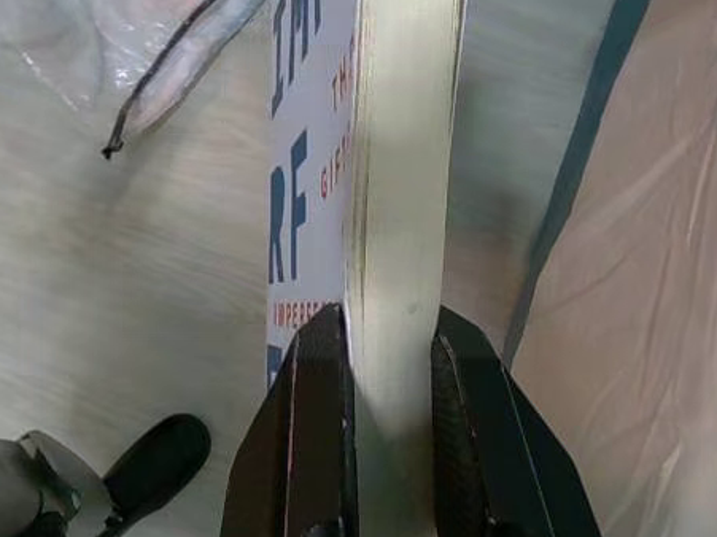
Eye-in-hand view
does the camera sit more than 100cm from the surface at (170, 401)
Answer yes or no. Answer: No.
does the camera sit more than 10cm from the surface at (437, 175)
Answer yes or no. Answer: No.
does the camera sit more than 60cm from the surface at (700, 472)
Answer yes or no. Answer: No.
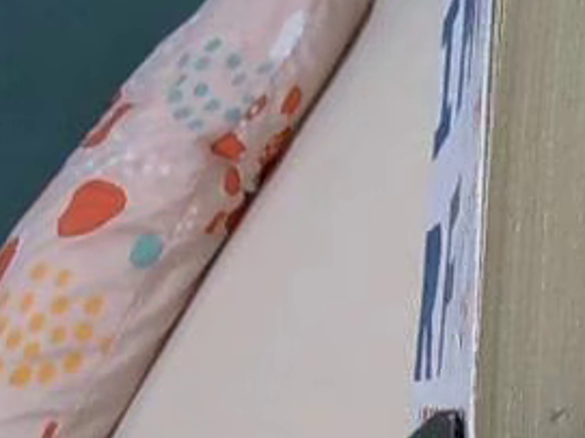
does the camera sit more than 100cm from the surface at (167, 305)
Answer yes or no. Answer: No.
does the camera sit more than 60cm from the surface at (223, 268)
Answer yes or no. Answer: Yes.
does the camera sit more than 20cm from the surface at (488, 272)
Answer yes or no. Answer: No.
